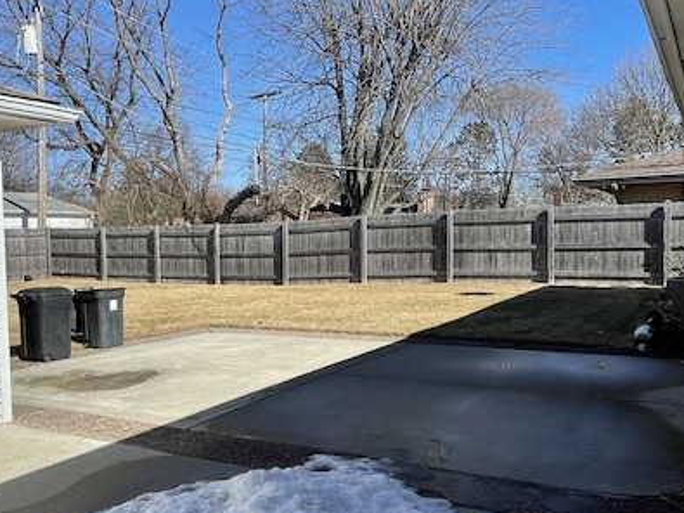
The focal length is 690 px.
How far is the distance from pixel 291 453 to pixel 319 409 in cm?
120

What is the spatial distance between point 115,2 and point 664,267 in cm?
2727

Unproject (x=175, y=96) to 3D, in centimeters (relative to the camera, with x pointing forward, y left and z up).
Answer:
(3241, 797, 765)

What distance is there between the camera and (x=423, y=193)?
3855cm

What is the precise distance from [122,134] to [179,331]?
24554mm

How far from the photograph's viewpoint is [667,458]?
457 cm

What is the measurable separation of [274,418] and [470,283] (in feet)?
40.9

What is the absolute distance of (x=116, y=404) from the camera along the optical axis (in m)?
6.16

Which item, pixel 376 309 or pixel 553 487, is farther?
pixel 376 309

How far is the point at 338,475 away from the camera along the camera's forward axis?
407cm

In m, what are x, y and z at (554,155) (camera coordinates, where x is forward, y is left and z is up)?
(40.99, -12.29, 5.88)

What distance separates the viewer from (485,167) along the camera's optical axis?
41328mm

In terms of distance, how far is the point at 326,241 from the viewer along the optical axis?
19178 mm

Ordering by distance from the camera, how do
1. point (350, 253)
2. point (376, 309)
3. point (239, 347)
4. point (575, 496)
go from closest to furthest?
point (575, 496)
point (239, 347)
point (376, 309)
point (350, 253)

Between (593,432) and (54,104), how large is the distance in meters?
5.00

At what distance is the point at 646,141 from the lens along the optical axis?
117 ft

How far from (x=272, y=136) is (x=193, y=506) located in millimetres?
26872

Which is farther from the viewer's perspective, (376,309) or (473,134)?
(473,134)

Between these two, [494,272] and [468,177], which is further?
[468,177]

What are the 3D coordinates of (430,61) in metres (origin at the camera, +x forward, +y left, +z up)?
(23.10, -2.89, 6.46)

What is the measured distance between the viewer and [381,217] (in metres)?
18.7

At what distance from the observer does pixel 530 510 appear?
3.75 meters

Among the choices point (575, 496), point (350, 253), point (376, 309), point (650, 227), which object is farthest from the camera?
point (350, 253)
